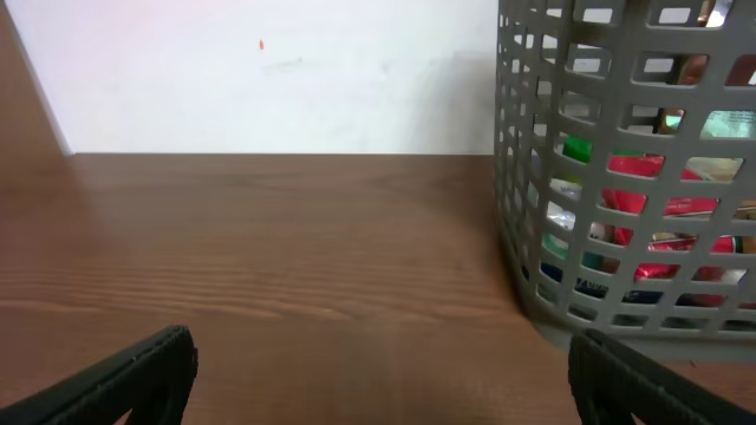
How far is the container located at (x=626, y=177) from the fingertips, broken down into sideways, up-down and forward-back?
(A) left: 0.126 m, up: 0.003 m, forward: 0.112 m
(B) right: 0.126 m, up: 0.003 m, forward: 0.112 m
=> B
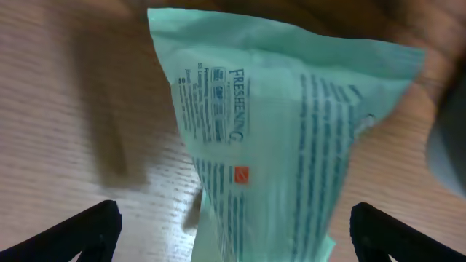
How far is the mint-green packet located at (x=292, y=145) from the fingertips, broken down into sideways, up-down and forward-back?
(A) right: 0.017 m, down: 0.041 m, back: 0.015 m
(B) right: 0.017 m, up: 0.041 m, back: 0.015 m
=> B
